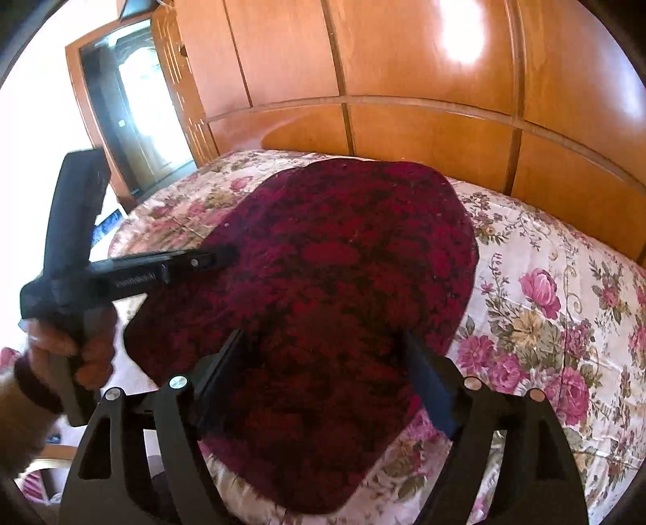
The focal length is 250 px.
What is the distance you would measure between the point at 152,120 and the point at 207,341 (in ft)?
10.791

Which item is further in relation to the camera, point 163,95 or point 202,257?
point 163,95

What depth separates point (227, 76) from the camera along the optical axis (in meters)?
0.636

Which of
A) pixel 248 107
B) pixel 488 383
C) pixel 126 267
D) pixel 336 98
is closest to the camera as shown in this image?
pixel 126 267

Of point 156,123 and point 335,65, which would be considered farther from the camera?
point 156,123

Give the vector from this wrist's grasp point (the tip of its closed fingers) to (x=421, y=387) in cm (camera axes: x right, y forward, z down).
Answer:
(4.0, -4.3, 1.2)

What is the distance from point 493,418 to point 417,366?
0.044m

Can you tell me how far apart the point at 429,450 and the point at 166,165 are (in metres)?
3.406

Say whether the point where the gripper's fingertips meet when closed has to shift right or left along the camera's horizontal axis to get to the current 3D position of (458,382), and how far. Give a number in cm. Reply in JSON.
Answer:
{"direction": "right", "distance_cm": 4.7}

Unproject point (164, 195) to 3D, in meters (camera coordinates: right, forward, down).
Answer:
(-0.424, 0.557, -0.198)

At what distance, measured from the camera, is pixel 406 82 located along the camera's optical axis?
37.3 cm

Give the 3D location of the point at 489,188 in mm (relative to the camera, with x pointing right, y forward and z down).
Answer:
(342, 399, -162)

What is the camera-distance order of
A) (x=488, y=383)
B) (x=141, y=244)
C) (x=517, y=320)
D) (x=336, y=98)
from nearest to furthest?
(x=488, y=383), (x=517, y=320), (x=141, y=244), (x=336, y=98)

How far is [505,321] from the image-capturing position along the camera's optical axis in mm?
183

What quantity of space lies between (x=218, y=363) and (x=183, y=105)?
2.106 metres

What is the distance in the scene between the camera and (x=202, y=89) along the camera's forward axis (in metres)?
0.751

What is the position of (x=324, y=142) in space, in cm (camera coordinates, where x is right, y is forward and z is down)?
(1.2, 62.5, -34.7)

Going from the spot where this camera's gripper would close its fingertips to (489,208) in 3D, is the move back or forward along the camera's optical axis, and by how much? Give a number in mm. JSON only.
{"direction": "forward", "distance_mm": 169}

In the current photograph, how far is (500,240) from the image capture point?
253 millimetres

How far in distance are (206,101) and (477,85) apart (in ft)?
3.273

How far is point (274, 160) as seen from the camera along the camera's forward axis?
575mm

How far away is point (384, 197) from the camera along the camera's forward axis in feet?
0.577

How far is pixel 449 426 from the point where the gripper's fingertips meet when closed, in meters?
0.082

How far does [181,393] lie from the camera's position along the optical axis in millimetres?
65

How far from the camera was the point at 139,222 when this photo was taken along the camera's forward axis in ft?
1.592

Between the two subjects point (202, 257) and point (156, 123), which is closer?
point (202, 257)

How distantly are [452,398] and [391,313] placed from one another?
0.064 metres
